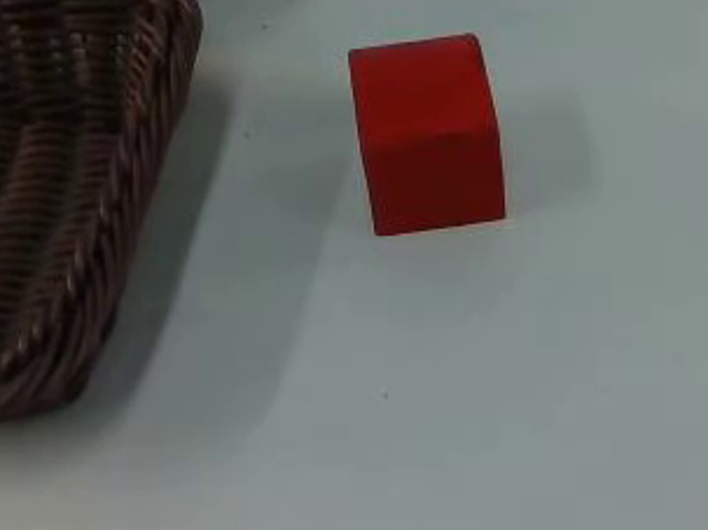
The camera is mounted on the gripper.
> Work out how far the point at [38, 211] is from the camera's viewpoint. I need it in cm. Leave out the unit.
53.2
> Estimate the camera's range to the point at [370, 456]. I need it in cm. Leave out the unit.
45.6
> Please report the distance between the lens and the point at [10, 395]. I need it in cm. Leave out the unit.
42.6
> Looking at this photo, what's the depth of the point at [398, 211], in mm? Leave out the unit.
505
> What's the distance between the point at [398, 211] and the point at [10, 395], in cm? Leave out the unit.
15.0
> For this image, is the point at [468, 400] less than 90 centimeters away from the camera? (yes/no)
yes
